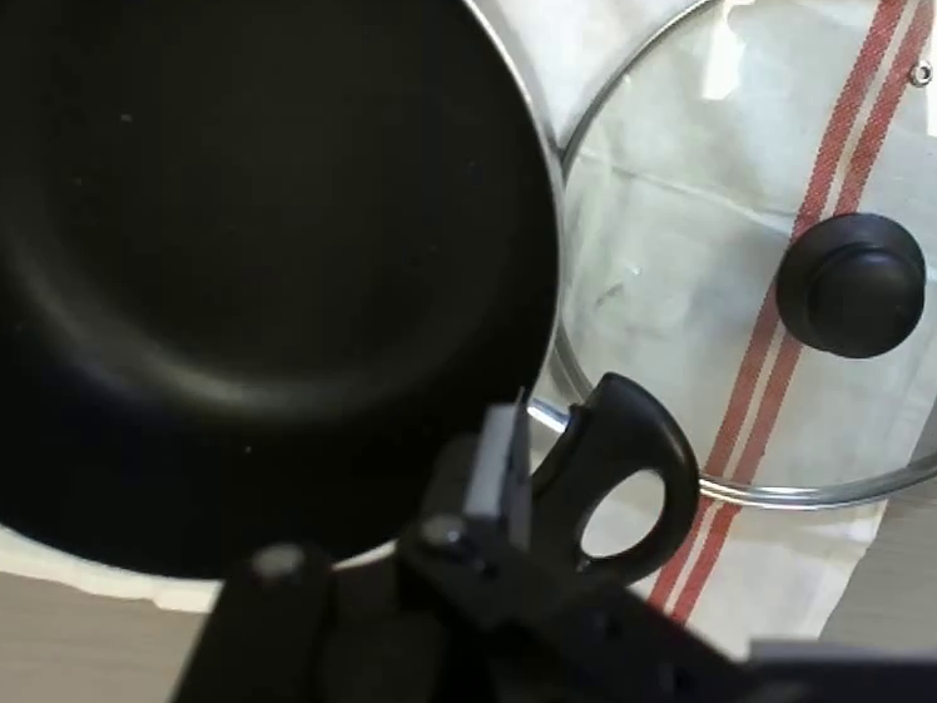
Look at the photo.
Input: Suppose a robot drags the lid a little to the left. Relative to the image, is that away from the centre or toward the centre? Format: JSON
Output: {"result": "toward the centre"}
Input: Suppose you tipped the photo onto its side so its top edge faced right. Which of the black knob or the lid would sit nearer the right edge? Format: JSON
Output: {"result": "the lid"}
